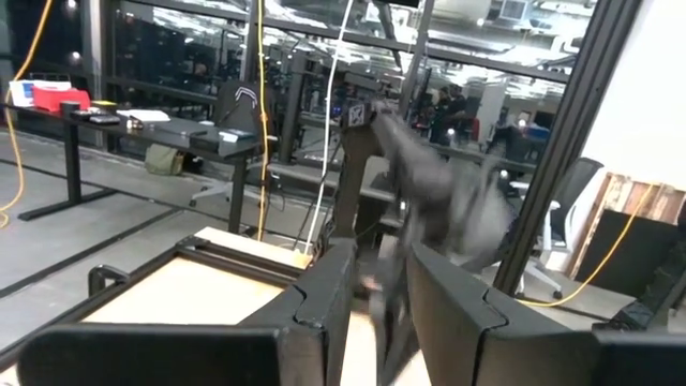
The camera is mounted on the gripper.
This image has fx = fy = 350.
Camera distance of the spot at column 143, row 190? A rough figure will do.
3.4 metres
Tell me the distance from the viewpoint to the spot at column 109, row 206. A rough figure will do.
2.9 metres
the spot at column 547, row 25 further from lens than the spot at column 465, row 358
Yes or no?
yes
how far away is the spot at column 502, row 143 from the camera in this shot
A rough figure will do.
3.6 metres
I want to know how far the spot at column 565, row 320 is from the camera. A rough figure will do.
2.6 metres
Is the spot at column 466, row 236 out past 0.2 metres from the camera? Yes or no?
yes
